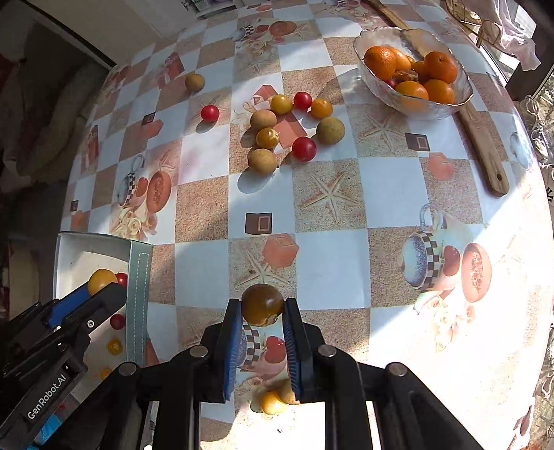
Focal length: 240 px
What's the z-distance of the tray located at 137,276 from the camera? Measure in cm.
21.5
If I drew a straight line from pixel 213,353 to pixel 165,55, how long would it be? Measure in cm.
48.4
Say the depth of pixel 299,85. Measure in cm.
23.7
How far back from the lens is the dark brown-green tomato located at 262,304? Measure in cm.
11.0
